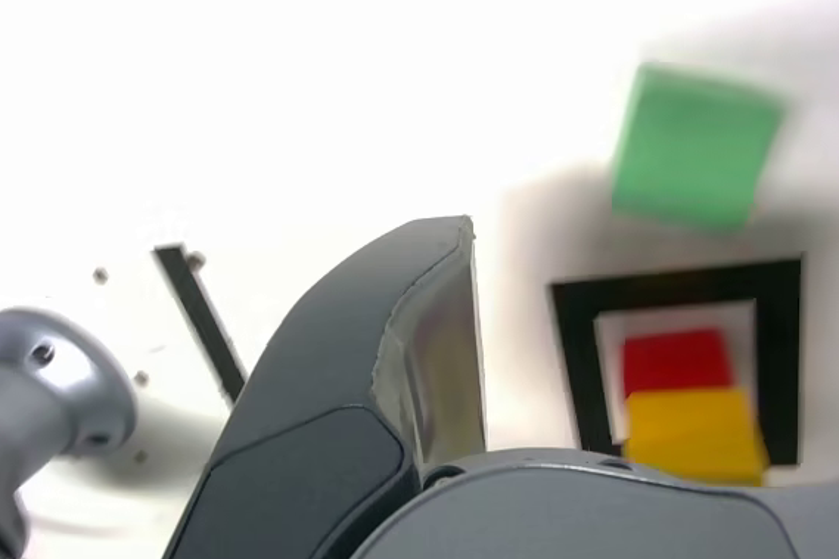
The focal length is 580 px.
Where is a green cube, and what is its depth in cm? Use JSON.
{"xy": [698, 146], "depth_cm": 16.5}
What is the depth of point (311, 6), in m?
0.212
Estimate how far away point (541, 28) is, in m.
0.197
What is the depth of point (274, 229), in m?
0.261
